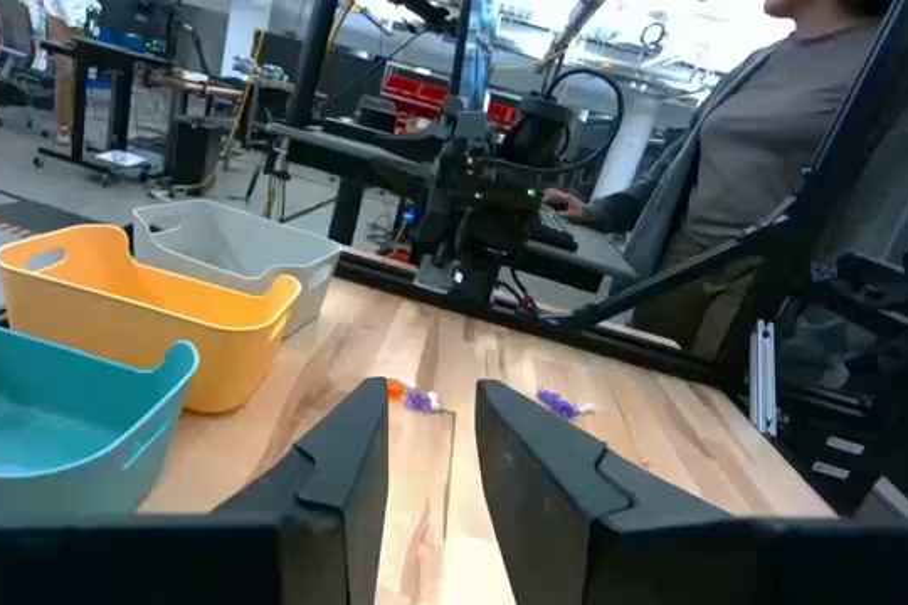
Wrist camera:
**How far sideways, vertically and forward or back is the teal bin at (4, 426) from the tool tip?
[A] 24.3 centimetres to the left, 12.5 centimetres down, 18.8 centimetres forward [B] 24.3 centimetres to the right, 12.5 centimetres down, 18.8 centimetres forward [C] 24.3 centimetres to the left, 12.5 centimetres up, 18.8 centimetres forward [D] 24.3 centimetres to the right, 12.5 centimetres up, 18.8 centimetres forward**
A

